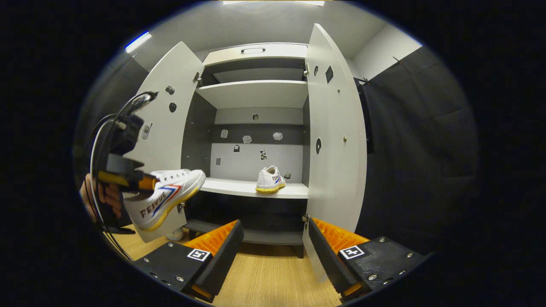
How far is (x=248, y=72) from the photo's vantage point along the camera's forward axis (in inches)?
22.32

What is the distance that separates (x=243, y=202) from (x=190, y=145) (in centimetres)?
43.4

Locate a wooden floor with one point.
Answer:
(273, 277)

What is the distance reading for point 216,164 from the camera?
28.16 inches

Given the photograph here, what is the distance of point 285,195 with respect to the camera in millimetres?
420

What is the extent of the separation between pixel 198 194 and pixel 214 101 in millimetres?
537

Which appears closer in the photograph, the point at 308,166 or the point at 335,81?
the point at 335,81

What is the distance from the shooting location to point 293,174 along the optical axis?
2.302 ft

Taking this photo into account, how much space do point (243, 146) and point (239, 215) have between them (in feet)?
1.337

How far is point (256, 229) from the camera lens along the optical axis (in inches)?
18.36

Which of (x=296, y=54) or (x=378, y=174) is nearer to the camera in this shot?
(x=296, y=54)

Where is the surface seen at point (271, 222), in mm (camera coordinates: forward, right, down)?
(543, -8, 334)

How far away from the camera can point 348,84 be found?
0.521ft

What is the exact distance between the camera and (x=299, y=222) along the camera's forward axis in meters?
0.546

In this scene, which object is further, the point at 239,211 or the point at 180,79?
the point at 239,211

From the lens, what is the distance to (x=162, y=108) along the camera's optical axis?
292 millimetres

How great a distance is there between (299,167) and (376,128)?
696 mm

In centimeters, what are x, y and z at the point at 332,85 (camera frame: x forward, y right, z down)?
(22.0, 12.0, -16.4)

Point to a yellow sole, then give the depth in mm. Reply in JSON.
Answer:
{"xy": [268, 190], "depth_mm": 408}
